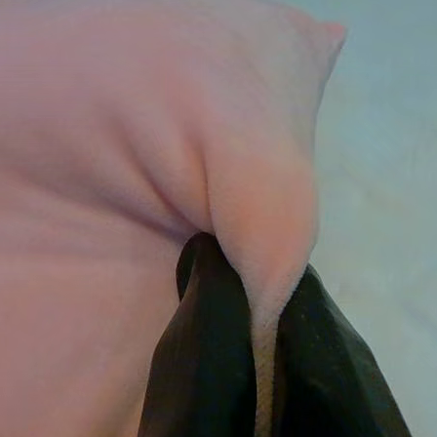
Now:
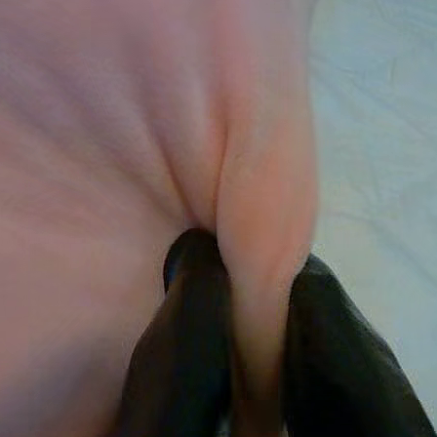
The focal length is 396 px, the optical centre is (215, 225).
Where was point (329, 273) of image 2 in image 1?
on the gripper
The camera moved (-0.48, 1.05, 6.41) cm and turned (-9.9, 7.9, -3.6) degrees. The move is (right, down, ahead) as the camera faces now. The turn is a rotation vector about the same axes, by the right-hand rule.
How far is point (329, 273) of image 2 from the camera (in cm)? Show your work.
Same point in image 1: it moves with the camera, so can't triangulate
Depth ~ 7.1 cm
